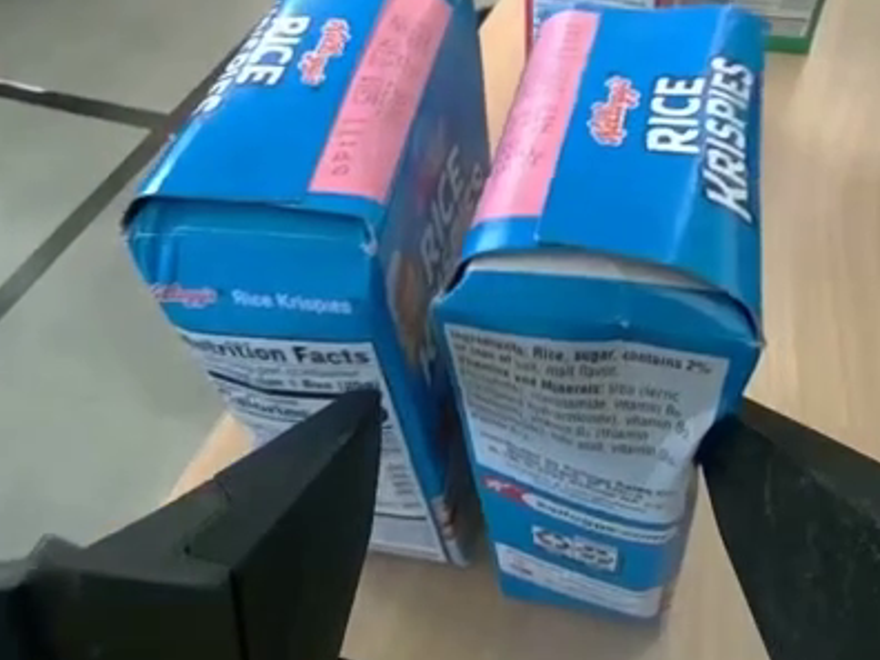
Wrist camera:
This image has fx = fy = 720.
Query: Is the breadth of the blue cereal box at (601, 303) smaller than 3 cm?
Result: No.
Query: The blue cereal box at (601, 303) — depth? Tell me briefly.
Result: It's about 8.7 cm away.
